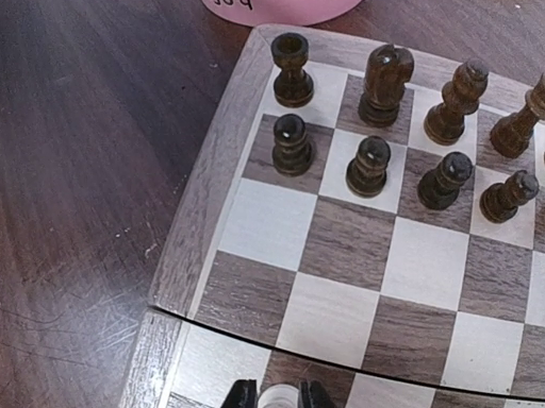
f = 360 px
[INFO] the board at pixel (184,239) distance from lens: 13.5 centimeters
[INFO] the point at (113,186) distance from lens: 17.5 centimeters
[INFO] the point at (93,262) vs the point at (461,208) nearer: the point at (461,208)
